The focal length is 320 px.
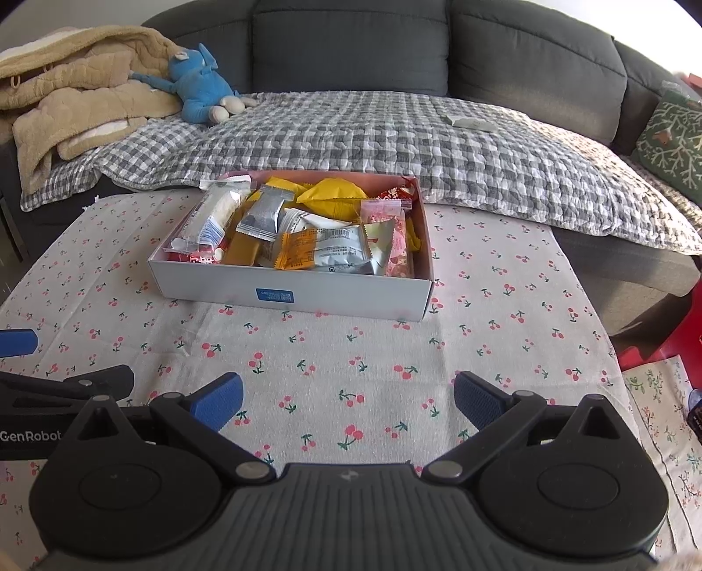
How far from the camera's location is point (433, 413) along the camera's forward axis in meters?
0.211

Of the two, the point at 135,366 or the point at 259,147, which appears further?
the point at 259,147

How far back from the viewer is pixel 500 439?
6.4 centimetres

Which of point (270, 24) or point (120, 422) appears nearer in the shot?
point (120, 422)

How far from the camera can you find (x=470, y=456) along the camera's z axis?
0.060m

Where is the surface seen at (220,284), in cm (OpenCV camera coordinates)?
(-10.9, -1.2, 26.4)

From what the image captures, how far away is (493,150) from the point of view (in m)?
0.407

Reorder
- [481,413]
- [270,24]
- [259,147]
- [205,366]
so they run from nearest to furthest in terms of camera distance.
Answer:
[481,413], [205,366], [259,147], [270,24]

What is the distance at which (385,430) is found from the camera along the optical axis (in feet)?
0.664

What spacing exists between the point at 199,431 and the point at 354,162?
41.2cm

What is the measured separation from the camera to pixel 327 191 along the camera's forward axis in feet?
1.003

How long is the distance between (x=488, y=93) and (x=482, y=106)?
92 mm

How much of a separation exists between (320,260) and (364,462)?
0.481ft

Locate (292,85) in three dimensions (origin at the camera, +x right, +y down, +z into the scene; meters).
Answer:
(-0.151, -0.586, 0.754)

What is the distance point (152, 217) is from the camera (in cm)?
40.8

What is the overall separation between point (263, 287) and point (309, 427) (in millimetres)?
117

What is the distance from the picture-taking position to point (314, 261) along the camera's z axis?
24.4 cm

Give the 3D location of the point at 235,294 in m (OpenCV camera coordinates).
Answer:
(-0.096, -0.004, 0.270)

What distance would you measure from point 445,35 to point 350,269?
871mm

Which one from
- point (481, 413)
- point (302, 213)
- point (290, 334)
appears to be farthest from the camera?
point (302, 213)

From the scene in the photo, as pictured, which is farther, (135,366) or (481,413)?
(135,366)

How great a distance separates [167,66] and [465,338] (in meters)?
1.066

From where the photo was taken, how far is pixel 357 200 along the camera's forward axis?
30.1 cm
